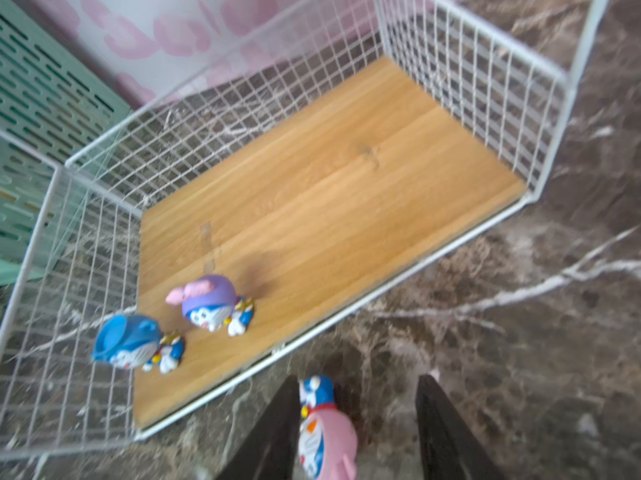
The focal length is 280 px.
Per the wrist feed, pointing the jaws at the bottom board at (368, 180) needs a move up.
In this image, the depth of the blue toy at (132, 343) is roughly 16.0 centimetres.
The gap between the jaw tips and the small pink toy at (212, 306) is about 10.3 centimetres.
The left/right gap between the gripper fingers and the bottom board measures 0.8 centimetres to the right.
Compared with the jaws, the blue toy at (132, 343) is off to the left.
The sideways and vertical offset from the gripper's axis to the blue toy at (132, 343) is 13.1 centimetres to the left and 3.7 centimetres down.
